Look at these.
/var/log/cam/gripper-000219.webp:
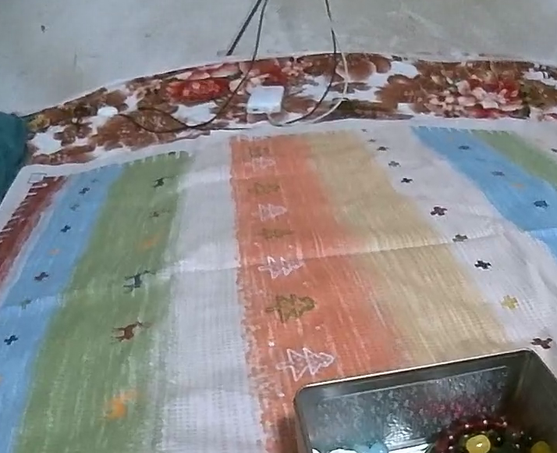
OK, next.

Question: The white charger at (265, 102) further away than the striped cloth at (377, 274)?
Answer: yes

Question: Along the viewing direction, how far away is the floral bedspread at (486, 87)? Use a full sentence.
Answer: The floral bedspread at (486, 87) appears at a camera distance of 101.7 cm.

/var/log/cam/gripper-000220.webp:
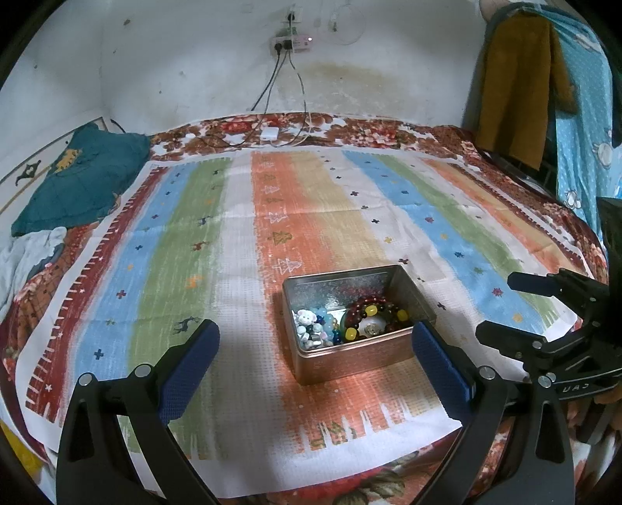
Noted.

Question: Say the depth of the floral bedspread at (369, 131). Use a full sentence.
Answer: The scene depth at the floral bedspread at (369, 131) is 97.3 cm.

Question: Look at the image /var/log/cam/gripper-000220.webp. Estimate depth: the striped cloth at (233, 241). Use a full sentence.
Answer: The z-distance from the camera to the striped cloth at (233, 241) is 38.7 cm.

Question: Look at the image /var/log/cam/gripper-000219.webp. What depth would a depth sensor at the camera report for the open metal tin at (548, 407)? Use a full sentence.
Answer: From the lens, the open metal tin at (548, 407) is about 21.9 cm away.

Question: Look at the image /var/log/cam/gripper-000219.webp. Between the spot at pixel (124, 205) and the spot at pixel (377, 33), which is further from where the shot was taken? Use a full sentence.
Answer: Depth comparison of the spot at pixel (377, 33) and the spot at pixel (124, 205): the farther is the spot at pixel (377, 33).

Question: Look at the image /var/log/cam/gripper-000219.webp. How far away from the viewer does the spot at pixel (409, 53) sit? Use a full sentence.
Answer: In camera coordinates, the spot at pixel (409, 53) has a depth of 114.0 cm.

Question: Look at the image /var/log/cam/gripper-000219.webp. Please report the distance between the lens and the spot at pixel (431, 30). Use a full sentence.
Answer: The spot at pixel (431, 30) is at a depth of 111.5 cm.

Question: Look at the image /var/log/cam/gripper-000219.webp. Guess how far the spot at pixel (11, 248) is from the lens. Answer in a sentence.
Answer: The distance between the camera and the spot at pixel (11, 248) comes out to 58.1 cm.

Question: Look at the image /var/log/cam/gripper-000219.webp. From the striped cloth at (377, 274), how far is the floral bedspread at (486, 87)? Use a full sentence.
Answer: Taking depth into account, the striped cloth at (377, 274) and the floral bedspread at (486, 87) are 79.0 cm apart.

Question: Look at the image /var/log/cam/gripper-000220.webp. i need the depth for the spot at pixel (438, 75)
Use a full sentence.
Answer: The camera sees the spot at pixel (438, 75) at a depth of 92.3 cm.

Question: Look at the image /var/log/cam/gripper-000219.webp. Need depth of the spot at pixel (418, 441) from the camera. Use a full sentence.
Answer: The range from the camera to the spot at pixel (418, 441) is 25.8 cm.

